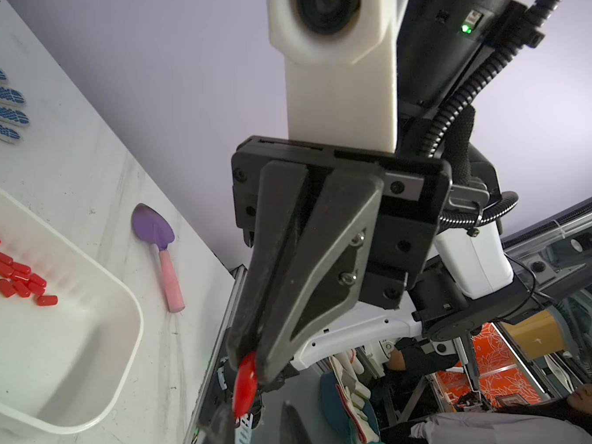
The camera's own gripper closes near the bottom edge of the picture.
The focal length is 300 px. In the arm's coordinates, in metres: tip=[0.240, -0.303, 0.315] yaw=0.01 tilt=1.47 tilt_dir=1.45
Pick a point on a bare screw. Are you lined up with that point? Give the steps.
Bare screw: pixel (346, 277)
Spot straight below the gripper: below the image
Error right in the image ~ 0.019 m
Error up in the image ~ 0.059 m
Image right, in the arm's axes = (cos(yaw), sin(yaw)) = (cos(0.01), sin(0.01)) = (1.000, 0.010)
Image up, in the arm's axes = (-sin(yaw), cos(yaw)) = (-0.010, 1.000)
Move = error right * image right + error up * image up = 0.019 * (1.000, 0.010) + 0.059 * (-0.010, 1.000) = (0.018, 0.059) m
Goal = tip + move = (0.240, -0.303) + (0.018, 0.059) = (0.258, -0.244) m
Distance to move = sqrt(0.018**2 + 0.059**2) = 0.062 m
Lined up (within 0.02 m)? 0.062 >= 0.02, so no
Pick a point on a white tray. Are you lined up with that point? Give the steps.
White tray: pixel (24, 365)
Spot straight below the gripper: below the image
Error right in the image ~ -0.021 m
Error up in the image ~ 0.134 m
Image right, in the arm's axes = (cos(yaw), sin(yaw)) = (cos(0.01), sin(0.01)) = (1.000, 0.010)
Image up, in the arm's axes = (-sin(yaw), cos(yaw)) = (-0.010, 1.000)
Move = error right * image right + error up * image up = -0.021 * (1.000, 0.010) + 0.134 * (-0.010, 1.000) = (-0.022, 0.134) m
Goal = tip + move = (0.240, -0.303) + (-0.022, 0.134) = (0.218, -0.169) m
Distance to move = sqrt((-0.022)**2 + 0.134**2) = 0.136 m
Lined up (within 0.02 m)? 0.136 >= 0.02, so no
